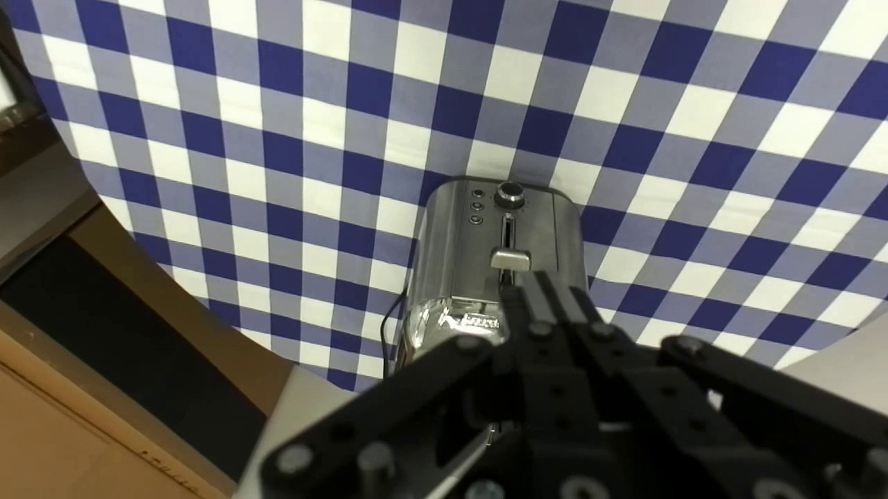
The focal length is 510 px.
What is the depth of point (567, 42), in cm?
40.7
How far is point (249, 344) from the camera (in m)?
1.117
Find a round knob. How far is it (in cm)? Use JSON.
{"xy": [509, 194], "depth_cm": 43.9}
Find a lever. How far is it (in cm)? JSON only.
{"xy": [511, 260], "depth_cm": 36.7}
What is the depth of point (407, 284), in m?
0.592
